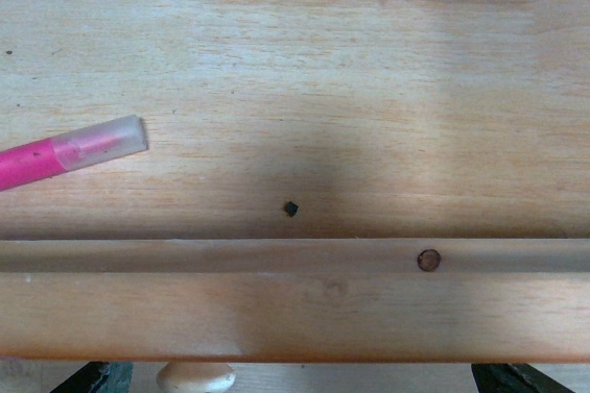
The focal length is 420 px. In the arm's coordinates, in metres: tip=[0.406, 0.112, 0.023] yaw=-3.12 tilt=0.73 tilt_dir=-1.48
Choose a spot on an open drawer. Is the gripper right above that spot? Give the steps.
Open drawer: pixel (259, 302)
Going straight down, the gripper lands at: (292, 348)
Gap right in the image ≈ -0.006 m
Gap up in the image ≈ 0.008 m
Image right, in the arm's axes = (cos(yaw), sin(yaw)) = (cos(-3.12), sin(-3.12)) = (-1.000, -0.022)
Image up, in the arm's axes = (-sin(yaw), cos(yaw)) = (0.022, -1.000)
Move = gap right × image right + gap up × image up = -0.006 × (-1.000, -0.022) + 0.008 × (0.022, -1.000) = (0.006, -0.008) m
Target = tip + move = (0.406, 0.112) + (0.006, -0.008) = (0.412, 0.104) m
Distance to move = √(0.006² + (-0.008)²) = 0.010 m
Lined up (within 0.02 m)? 0.010 < 0.02, so yes
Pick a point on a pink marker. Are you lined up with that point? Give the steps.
Pink marker: pixel (30, 164)
Going straight down, the gripper lands at: (292, 348)
Gap right in the image ≈ -0.100 m
Gap up in the image ≈ 0.068 m
Image right, in the arm's axes = (cos(yaw), sin(yaw)) = (cos(-3.12), sin(-3.12)) = (-1.000, -0.022)
Image up, in the arm's axes = (-sin(yaw), cos(yaw)) = (0.022, -1.000)
Move = gap right × image right + gap up × image up = -0.100 × (-1.000, -0.022) + 0.068 × (0.022, -1.000) = (0.101, -0.066) m
Target = tip + move = (0.406, 0.112) + (0.101, -0.066) = (0.507, 0.046) m
Distance to move = √(0.101² + (-0.066)²) = 0.121 m
Lined up (within 0.02 m)? 0.121 ≥ 0.02, so no
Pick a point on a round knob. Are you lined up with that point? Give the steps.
Round knob: pixel (197, 379)
Going straight down, the gripper lands at: (292, 348)
Gap right in the image ≈ -0.027 m
Gap up in the image ≈ -0.009 m
Image right, in the arm's axes = (cos(yaw), sin(yaw)) = (cos(-3.12), sin(-3.12)) = (-1.000, -0.022)
Image up, in the arm's axes = (-sin(yaw), cos(yaw)) = (0.022, -1.000)
Move = gap right × image right + gap up × image up = -0.027 × (-1.000, -0.022) + (-0.009) × (0.022, -1.000) = (0.027, 0.010) m
Target = tip + move = (0.406, 0.112) + (0.027, 0.010) = (0.433, 0.122) m
Distance to move = √(0.027² + 0.010²) = 0.029 m
Lined up (within 0.02 m)? 0.029 ≥ 0.02, so no
